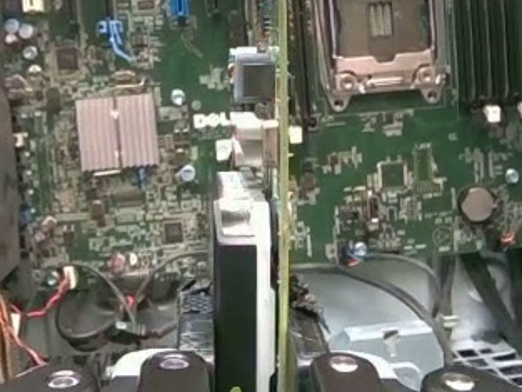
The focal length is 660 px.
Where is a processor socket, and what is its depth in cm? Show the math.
Position in the image: (381, 37)
Endpoints: (320, 22), (441, 14)
Size in the image = sqrt((441 - 320)^2 + (22 - 14)^2) = 121 px
Actual size: about 7.2 cm
Distance from the camera = focal length * actual size / size in the image = 660 * 7.2 / 121 = 39.3 cm
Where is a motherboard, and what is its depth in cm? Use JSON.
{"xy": [134, 45], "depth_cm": 37.8}
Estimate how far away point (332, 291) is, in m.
0.399
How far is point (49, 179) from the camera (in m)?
0.381
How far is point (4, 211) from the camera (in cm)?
33.3
